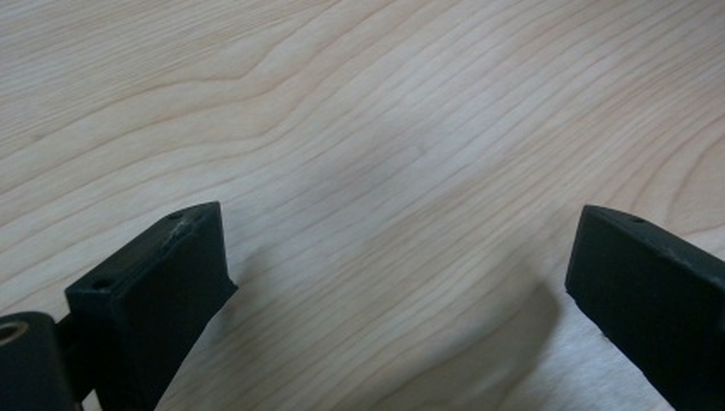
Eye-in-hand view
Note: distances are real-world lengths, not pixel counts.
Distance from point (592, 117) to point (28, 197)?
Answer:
about 180 millimeters
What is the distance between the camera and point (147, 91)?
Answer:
about 125 millimeters
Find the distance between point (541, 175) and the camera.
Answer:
about 115 millimeters
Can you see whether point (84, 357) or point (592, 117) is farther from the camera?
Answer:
point (592, 117)
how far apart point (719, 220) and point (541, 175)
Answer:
about 53 millimeters
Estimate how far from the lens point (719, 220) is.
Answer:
about 110 millimeters
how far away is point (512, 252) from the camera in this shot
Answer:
about 106 millimeters
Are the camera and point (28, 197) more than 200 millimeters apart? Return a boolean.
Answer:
false
